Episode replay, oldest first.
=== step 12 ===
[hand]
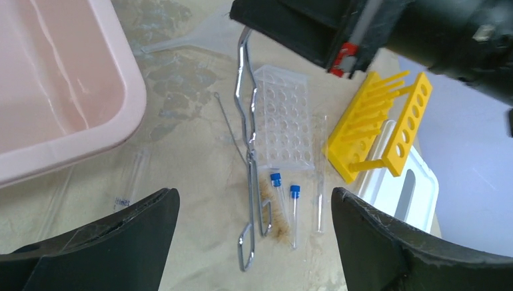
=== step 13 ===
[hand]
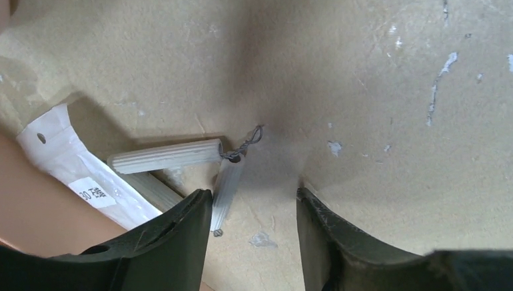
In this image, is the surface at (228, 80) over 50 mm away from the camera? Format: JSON {"estimate": true}
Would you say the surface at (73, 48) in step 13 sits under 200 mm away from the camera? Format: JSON {"estimate": true}
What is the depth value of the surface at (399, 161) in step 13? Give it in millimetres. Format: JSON {"estimate_mm": 128}
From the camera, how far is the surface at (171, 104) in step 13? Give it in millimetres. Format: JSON {"estimate_mm": 130}
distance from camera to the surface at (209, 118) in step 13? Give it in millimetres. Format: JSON {"estimate_mm": 131}
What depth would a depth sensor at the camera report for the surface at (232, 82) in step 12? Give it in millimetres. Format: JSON {"estimate_mm": 371}
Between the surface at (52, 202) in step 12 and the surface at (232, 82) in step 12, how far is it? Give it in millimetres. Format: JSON {"estimate_mm": 228}
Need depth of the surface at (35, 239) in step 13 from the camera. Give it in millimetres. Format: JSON {"estimate_mm": 150}
